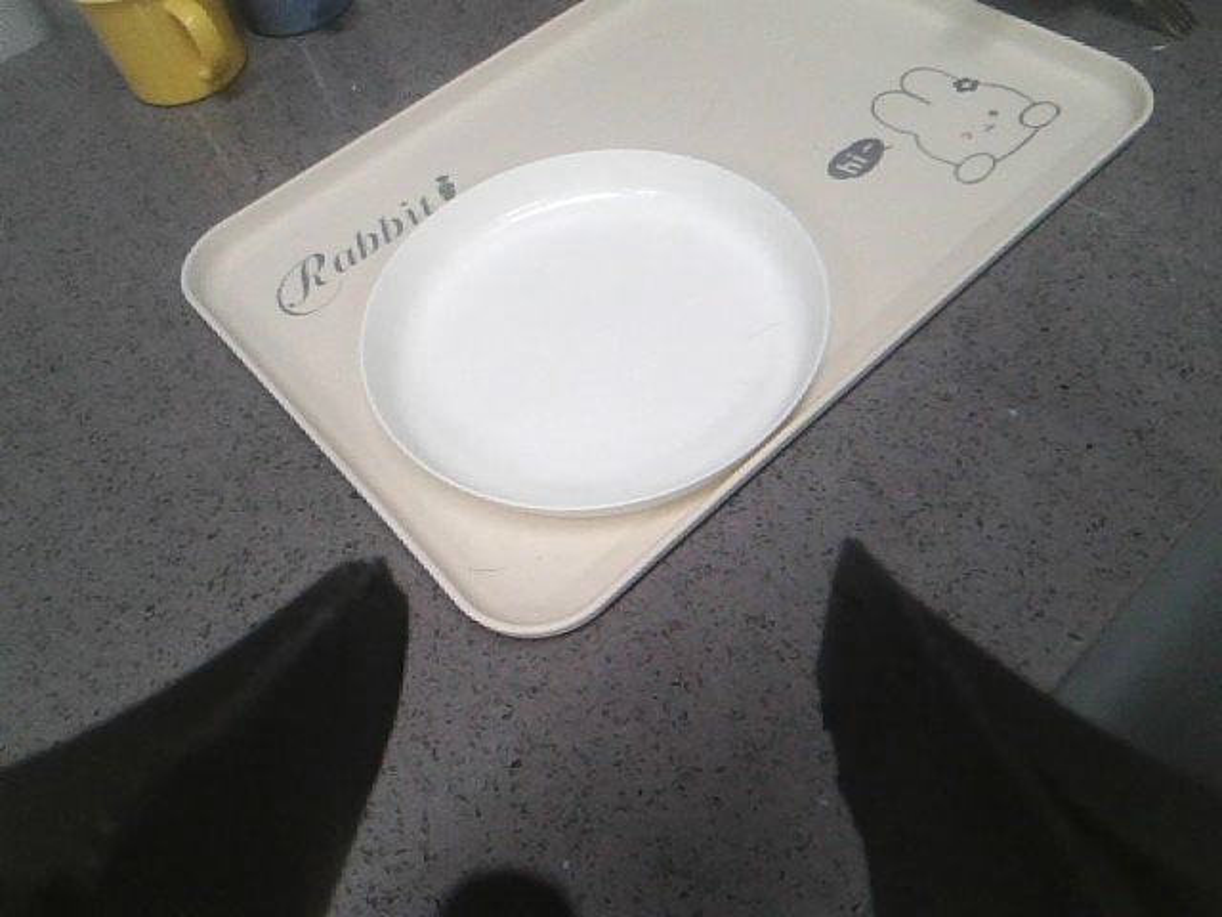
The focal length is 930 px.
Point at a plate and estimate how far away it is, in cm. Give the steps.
Position in the image: (596, 325)
Edge pixels: (363, 332), (827, 332)
Span in the image = 827 - 363 = 464 px
Physical span: about 18.1 cm
Depth = focal length * physical span / span in the image = 930 * 18.1 / 464 = 36.3 cm
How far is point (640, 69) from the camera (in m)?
0.484
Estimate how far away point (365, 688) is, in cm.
10.4
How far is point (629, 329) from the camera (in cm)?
37.8
